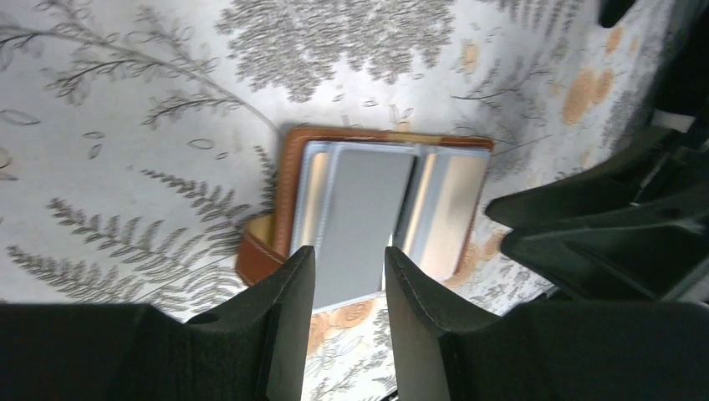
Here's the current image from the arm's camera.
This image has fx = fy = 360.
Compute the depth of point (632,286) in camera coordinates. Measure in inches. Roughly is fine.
Estimated at 8 in.
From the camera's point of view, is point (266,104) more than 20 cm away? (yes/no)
no
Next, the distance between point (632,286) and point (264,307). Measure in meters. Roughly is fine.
The distance is about 0.21 m.
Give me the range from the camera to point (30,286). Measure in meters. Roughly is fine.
Estimated at 0.12 m.
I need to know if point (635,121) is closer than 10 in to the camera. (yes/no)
no
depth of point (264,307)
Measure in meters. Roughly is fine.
About 0.08 m.
